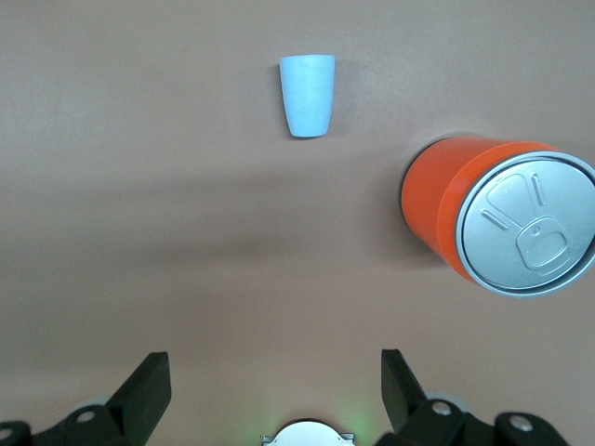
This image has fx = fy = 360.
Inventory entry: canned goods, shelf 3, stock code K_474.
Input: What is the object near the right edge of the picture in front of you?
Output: It is an orange can with a silver pull-tab lid.
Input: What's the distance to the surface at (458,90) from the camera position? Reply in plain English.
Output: Depth: 53.7 cm.
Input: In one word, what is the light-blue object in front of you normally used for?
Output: Drinking
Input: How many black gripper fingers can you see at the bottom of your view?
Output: There are two black gripper fingers.
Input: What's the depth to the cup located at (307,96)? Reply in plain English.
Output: The cup located at (307,96) sits about 48.0 cm away.
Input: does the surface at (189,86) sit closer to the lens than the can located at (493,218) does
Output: no
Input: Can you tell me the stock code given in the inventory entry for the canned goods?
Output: The stock code is K_474.
